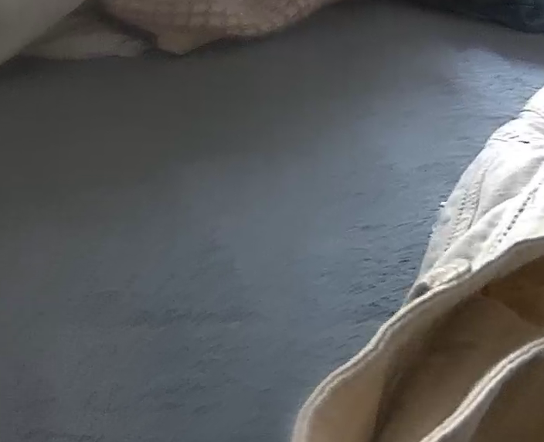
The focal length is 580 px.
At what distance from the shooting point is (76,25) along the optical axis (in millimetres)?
428

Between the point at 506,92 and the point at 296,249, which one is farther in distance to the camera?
the point at 506,92

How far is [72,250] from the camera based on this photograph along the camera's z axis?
282 millimetres

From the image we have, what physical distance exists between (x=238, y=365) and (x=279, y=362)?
0.055ft

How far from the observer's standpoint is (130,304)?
258mm

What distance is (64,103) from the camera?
38.3 centimetres

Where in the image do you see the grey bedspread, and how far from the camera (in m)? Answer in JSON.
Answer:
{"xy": [83, 271], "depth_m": 0.272}

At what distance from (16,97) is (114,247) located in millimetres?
187

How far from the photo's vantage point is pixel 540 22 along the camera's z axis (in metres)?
0.487

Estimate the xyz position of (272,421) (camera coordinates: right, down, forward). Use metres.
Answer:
(-0.001, 0.076, 0.214)

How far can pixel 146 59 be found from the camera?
424 mm

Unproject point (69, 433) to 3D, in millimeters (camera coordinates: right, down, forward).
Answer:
(-82, 80, 211)

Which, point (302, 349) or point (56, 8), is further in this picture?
point (56, 8)

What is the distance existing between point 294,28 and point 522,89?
183 mm

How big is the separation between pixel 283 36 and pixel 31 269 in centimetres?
27.0

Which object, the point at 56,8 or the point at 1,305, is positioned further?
the point at 56,8

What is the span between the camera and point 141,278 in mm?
268

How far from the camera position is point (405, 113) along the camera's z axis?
0.368m
